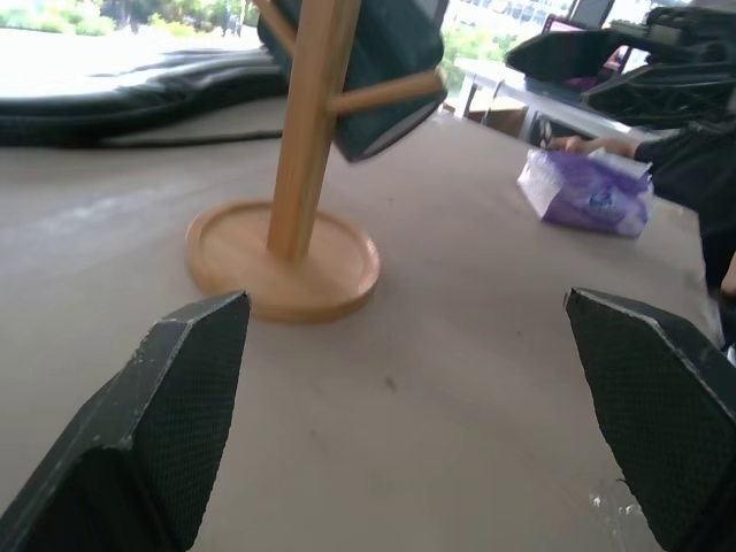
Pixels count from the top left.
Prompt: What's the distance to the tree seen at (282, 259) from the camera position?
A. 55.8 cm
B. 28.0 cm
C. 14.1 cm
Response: B

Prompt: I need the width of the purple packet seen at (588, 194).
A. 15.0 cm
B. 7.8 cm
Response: B

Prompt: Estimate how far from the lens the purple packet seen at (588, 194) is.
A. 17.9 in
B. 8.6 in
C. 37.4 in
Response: A

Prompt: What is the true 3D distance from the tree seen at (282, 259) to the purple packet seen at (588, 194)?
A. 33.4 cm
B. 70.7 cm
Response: A

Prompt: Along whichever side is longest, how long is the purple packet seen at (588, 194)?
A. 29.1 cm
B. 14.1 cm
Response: B

